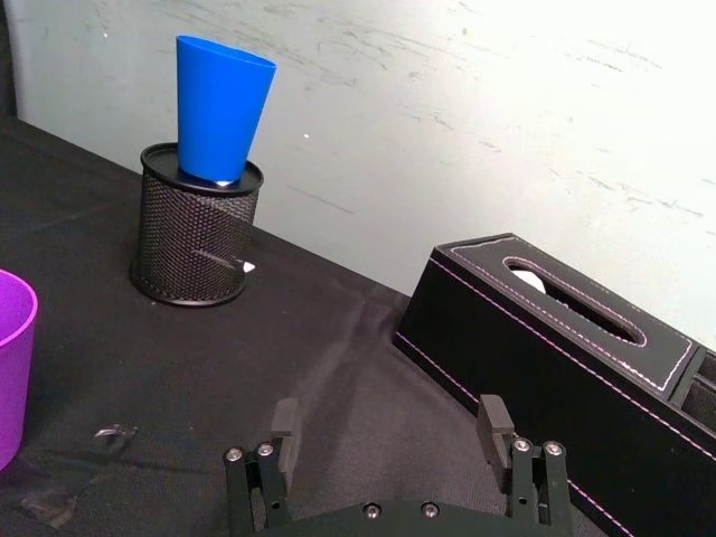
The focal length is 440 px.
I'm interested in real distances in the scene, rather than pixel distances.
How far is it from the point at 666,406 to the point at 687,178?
1.389ft

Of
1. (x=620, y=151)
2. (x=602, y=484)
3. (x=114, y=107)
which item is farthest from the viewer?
(x=114, y=107)

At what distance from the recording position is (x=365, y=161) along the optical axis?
0.676 meters

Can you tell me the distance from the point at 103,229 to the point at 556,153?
1.763ft

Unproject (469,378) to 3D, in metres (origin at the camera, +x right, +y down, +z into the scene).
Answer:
(0.083, 0.081, 0.324)

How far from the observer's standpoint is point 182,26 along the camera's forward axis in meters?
0.696

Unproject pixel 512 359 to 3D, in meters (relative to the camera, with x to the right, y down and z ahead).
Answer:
(0.105, 0.061, 0.297)

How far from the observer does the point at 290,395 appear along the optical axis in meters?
0.286

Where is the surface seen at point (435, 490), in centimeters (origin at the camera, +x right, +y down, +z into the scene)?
(4.6, 13.0, 25.7)

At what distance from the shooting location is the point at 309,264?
44.1 cm

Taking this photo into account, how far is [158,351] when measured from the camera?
0.282m

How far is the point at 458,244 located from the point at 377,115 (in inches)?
14.33

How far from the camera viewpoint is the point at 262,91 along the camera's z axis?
0.279m

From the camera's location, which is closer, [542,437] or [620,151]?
[542,437]

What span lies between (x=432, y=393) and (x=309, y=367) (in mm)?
95

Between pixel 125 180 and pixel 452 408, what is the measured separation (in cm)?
40.1

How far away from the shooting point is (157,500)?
0.669ft

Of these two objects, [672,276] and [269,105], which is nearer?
[672,276]

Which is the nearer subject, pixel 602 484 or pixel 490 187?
pixel 602 484

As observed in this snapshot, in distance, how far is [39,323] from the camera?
0.272 metres

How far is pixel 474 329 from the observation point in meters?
0.314

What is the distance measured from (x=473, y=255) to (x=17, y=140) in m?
0.493

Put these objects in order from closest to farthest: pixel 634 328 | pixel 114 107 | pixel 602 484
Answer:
pixel 602 484 → pixel 634 328 → pixel 114 107
